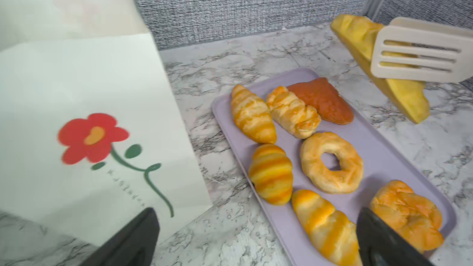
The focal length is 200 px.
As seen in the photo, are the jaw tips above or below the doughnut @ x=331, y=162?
Below
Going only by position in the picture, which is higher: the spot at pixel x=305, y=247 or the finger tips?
The finger tips
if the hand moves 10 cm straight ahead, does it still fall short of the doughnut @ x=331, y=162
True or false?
True
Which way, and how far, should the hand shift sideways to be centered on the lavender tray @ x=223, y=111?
5.9 cm left
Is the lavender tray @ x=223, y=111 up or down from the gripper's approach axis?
Down
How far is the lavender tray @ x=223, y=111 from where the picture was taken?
41.1 cm
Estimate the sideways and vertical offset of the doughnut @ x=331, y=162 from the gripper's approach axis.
13.9 cm right and 16.2 cm down
